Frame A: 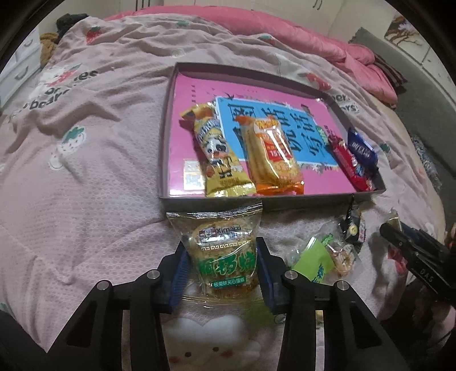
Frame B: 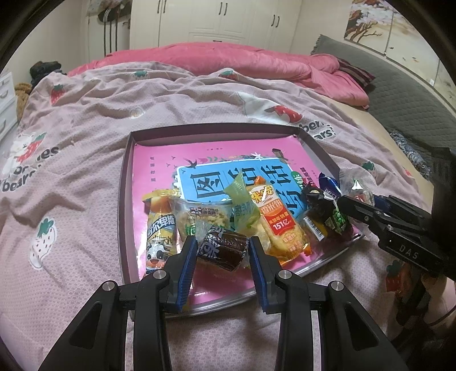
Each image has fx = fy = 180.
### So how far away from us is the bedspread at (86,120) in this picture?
It's roughly 23.4 cm from the lens.

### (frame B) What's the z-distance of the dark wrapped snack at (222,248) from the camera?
Approximately 10.6 cm.

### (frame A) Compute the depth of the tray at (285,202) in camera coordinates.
Approximately 13.9 cm.

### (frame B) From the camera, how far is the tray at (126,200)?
The camera is 15.7 cm from the tray at (126,200).

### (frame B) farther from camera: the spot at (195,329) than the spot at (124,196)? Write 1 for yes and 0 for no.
0

